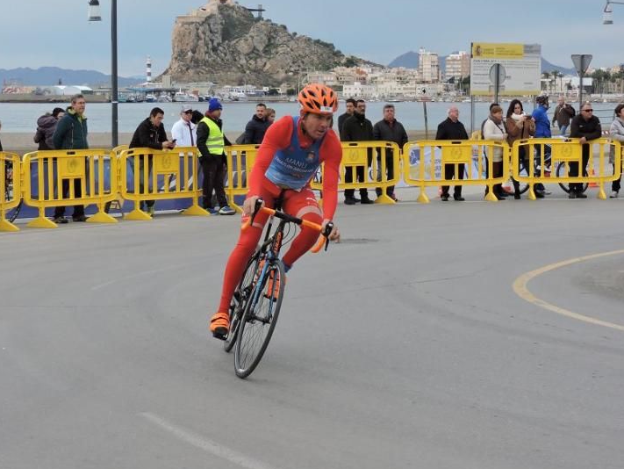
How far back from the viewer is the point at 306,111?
843 centimetres

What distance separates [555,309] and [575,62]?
86.0 feet

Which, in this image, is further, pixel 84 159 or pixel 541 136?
pixel 541 136

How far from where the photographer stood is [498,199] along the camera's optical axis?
24749 mm

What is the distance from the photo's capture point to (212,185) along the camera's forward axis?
22.4 metres

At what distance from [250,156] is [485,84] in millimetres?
17698

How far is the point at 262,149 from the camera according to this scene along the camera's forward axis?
28.3 ft

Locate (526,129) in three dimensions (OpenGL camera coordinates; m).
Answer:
(4.63, 2.27, -25.59)

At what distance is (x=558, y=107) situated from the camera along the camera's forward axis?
31789mm

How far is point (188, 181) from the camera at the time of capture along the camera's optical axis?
22.2m

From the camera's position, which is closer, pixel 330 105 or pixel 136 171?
pixel 330 105

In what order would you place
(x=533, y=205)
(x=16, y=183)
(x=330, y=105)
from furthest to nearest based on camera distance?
(x=533, y=205), (x=16, y=183), (x=330, y=105)

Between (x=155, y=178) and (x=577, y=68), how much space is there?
18.4 m

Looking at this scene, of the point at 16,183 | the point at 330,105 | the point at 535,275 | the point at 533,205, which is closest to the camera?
the point at 330,105

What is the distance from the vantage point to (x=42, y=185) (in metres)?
20.1

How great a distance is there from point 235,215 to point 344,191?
3.41 meters

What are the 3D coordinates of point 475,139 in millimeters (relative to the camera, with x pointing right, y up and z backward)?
(3623, 2114, -26289)

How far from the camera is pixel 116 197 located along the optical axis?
2107 cm

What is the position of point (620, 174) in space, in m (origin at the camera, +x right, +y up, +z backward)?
(6.48, 1.26, -24.88)

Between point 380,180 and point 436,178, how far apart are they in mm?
1691

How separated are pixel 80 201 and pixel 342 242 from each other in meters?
5.91

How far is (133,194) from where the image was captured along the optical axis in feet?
70.1

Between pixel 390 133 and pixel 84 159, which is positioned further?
pixel 390 133
